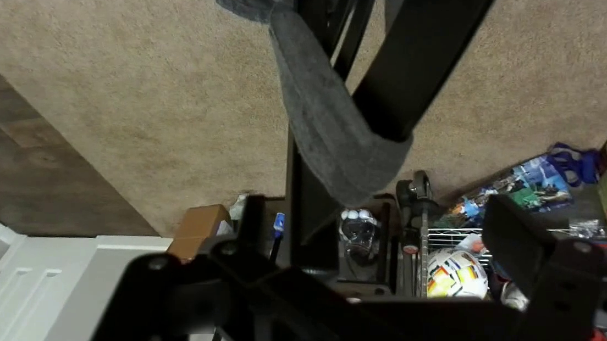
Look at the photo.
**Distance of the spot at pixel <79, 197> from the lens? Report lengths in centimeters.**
Close to 215.8 cm.

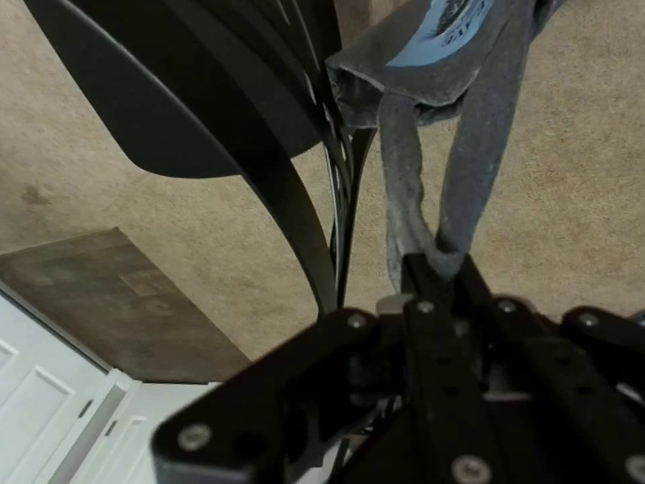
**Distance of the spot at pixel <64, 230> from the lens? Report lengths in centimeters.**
Close to 214.5 cm.

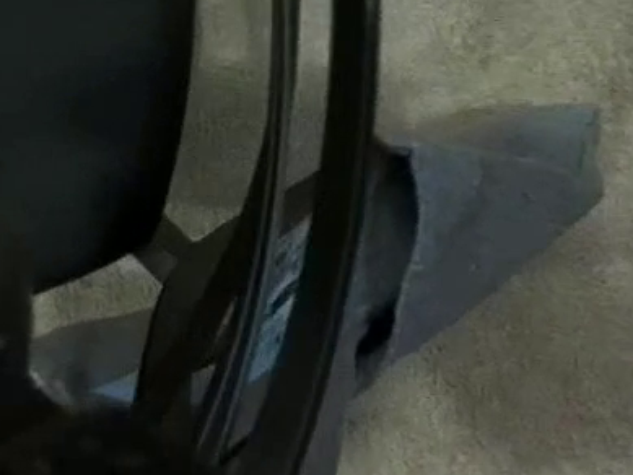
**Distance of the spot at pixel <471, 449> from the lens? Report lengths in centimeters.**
Close to 118.9 cm.

